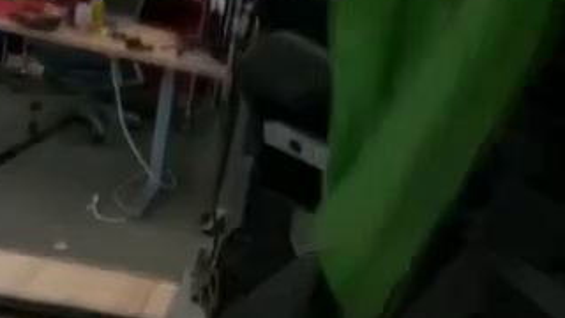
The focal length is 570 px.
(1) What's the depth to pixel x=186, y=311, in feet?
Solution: It's 2 ft away.
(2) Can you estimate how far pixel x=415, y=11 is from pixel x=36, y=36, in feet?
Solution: 9 ft
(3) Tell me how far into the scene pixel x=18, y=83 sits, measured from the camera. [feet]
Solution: Pixel x=18, y=83 sits about 14 ft away.
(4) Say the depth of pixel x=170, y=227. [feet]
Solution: 9 ft.
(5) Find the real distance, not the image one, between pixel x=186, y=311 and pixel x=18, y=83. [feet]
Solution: It comes to 13 ft.
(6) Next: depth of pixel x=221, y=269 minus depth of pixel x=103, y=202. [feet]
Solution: About -7 ft.
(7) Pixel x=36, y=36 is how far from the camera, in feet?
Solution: Its depth is about 8 ft.
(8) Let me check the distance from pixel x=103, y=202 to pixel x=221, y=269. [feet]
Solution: The distance is about 8 ft.
